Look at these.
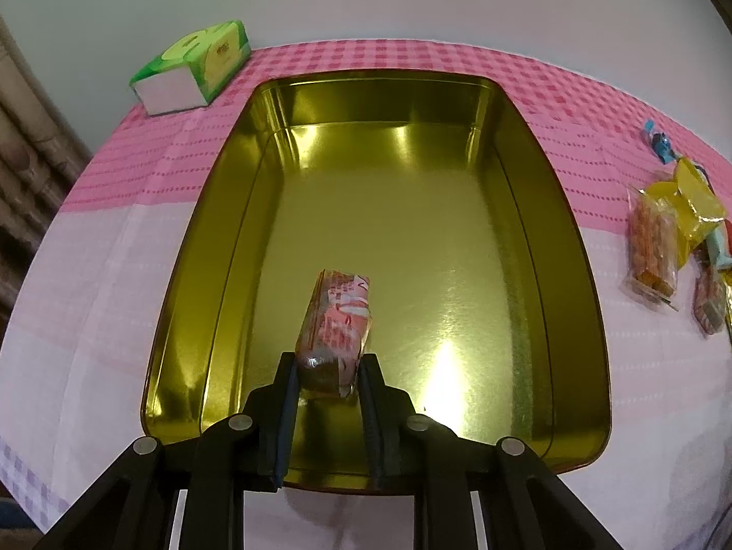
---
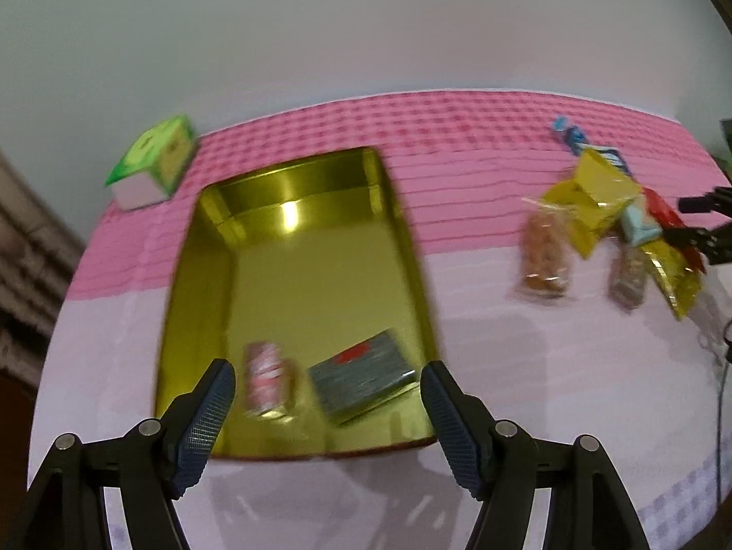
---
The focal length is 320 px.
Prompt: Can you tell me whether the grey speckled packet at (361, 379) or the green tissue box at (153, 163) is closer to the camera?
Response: Depth-wise, of the grey speckled packet at (361, 379) and the green tissue box at (153, 163), the nearer is the grey speckled packet.

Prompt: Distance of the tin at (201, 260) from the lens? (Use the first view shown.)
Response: The tin at (201, 260) has a depth from the camera of 14.3 centimetres.

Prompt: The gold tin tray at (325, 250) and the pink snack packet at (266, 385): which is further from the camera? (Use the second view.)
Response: Comparing how far the gold tin tray at (325, 250) and the pink snack packet at (266, 385) are from the camera, the farther is the gold tin tray.

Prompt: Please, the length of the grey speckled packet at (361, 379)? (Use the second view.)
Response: The span of the grey speckled packet at (361, 379) along its longest direction is 5.8 centimetres.

